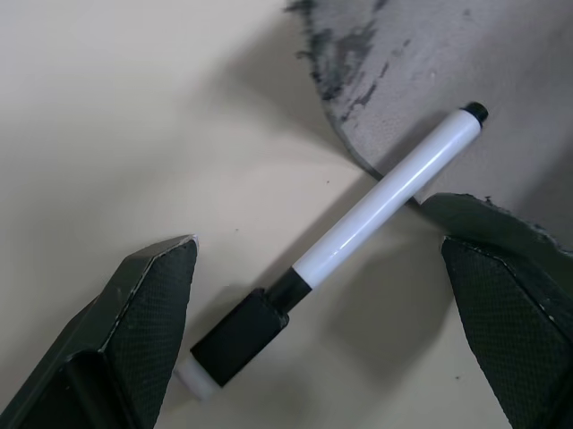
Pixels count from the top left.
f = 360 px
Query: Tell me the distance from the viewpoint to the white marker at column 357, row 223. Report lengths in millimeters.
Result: 94 millimeters
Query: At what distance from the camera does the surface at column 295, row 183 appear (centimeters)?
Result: 11.0 centimeters
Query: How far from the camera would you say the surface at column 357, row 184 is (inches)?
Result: 4.3 inches
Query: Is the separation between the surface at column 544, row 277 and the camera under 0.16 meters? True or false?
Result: True
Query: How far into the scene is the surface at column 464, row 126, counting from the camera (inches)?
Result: 3.8 inches
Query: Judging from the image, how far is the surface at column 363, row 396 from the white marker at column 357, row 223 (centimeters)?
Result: 4.8 centimeters
